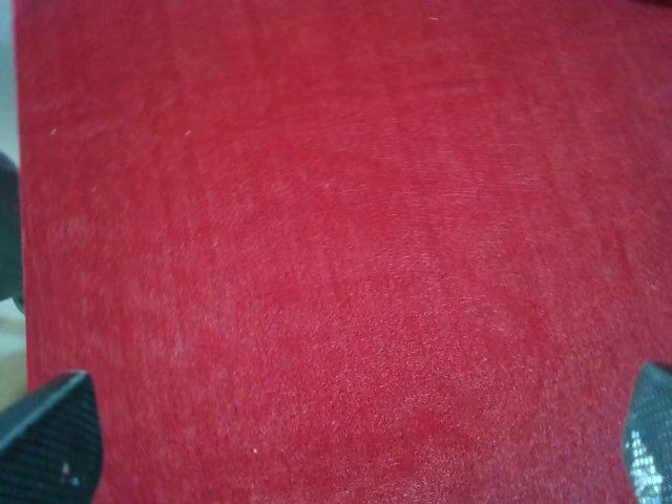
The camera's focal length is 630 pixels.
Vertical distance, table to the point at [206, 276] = 0 centimetres
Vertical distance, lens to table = 38 centimetres
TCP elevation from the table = 25 centimetres
